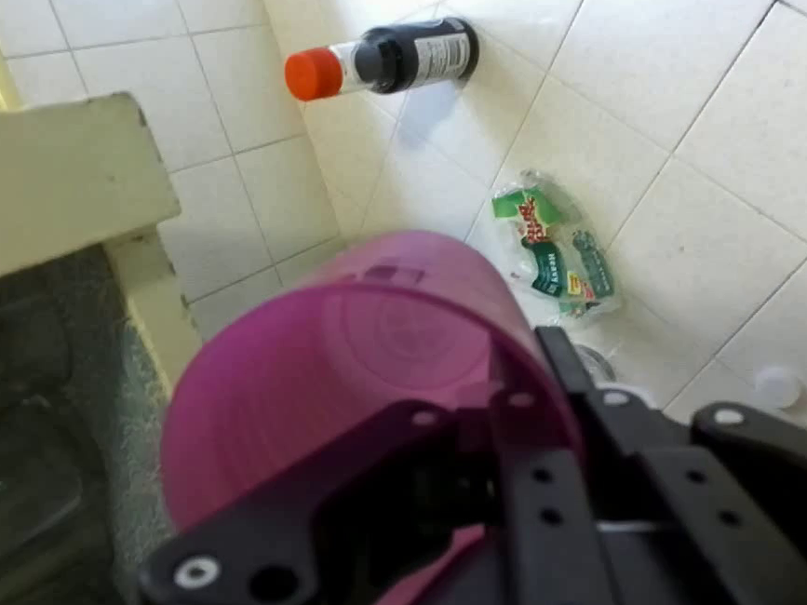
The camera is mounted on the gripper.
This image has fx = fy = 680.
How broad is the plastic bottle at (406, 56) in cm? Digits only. 4.3
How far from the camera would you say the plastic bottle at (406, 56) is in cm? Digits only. 47.1
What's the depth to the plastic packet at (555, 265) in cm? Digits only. 53.1
